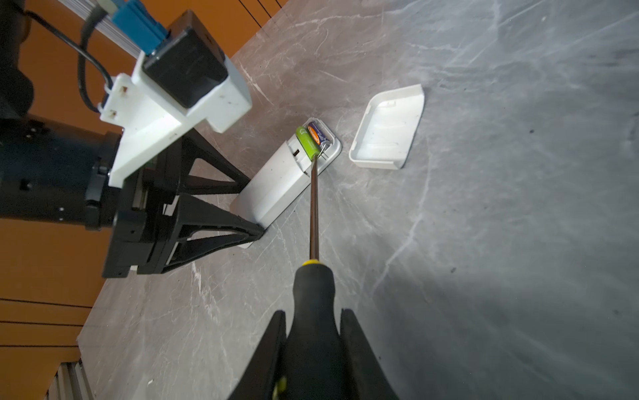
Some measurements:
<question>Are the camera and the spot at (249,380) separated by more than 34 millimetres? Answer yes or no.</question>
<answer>Yes.</answer>
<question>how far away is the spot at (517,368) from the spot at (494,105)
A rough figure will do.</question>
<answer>114 millimetres.</answer>
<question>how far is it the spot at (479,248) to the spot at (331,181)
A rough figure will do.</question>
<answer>103 millimetres.</answer>
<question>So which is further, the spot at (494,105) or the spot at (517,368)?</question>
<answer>The spot at (494,105).</answer>
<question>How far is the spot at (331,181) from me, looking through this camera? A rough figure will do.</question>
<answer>178 millimetres.</answer>
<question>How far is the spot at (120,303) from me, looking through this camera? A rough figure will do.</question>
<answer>384 millimetres.</answer>
